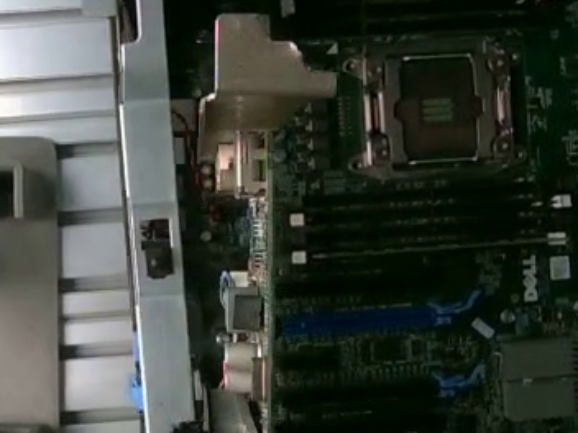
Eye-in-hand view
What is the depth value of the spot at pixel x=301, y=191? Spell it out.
fifteen inches
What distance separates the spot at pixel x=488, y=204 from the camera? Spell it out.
fifteen inches
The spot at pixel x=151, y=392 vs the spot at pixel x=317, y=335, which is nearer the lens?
the spot at pixel x=151, y=392
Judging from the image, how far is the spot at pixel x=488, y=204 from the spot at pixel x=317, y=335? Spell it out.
five inches
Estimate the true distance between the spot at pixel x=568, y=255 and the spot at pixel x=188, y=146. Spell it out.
nine inches
